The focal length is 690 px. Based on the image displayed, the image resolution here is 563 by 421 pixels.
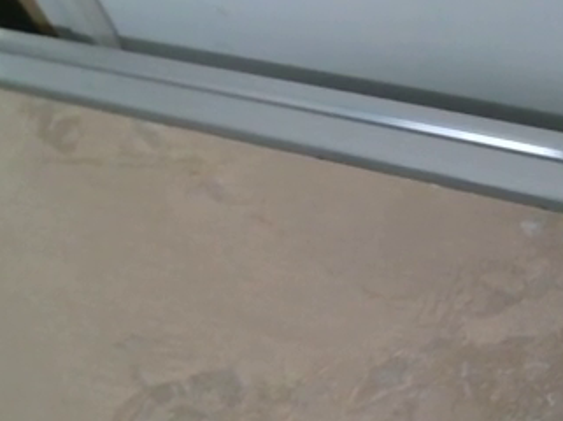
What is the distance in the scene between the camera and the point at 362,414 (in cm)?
26.2

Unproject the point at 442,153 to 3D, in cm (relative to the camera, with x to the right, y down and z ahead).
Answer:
(7.7, -2.7, 32.8)

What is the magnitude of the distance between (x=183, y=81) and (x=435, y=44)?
14.4 centimetres

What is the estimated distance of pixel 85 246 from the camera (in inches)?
13.70

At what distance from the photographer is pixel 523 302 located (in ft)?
0.890

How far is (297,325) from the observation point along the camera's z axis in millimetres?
292

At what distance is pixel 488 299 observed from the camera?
27.6 cm

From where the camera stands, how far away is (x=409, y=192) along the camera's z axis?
317mm

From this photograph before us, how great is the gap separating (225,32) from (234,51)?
15mm

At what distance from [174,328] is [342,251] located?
82 millimetres

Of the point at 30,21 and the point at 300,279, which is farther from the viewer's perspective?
the point at 30,21

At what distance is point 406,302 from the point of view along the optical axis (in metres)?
0.285

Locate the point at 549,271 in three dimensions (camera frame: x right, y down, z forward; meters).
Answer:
(0.112, 0.025, 0.277)

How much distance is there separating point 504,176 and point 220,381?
15.7cm

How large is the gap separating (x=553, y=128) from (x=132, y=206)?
0.239 metres

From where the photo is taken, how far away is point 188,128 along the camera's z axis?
1.262 feet

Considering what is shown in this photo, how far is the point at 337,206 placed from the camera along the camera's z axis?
12.71 inches

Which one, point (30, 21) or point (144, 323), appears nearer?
point (144, 323)

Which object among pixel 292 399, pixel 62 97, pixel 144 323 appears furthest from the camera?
pixel 62 97

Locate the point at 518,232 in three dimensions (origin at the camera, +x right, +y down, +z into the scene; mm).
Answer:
(103, 9, 291)

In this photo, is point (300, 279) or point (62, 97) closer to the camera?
point (300, 279)

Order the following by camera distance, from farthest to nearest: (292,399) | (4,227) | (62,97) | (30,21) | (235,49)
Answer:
1. (30,21)
2. (235,49)
3. (62,97)
4. (4,227)
5. (292,399)

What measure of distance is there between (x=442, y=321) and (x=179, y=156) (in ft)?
0.540
